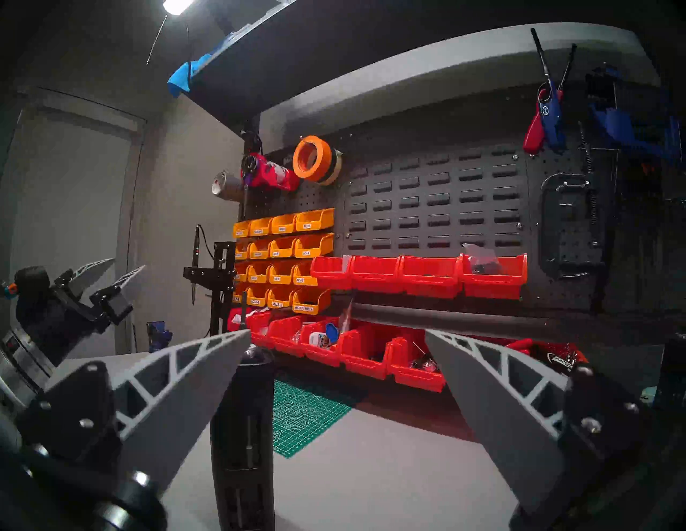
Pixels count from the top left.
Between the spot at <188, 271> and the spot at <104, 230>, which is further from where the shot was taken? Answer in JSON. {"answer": "spot at <104, 230>"}
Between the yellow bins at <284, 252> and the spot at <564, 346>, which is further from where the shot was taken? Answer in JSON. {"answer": "yellow bins at <284, 252>"}
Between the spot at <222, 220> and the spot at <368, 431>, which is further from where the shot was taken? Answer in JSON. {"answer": "spot at <222, 220>"}
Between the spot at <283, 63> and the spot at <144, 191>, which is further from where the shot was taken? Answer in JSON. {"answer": "spot at <144, 191>"}
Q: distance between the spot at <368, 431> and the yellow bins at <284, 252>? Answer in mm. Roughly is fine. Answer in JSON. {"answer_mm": 507}
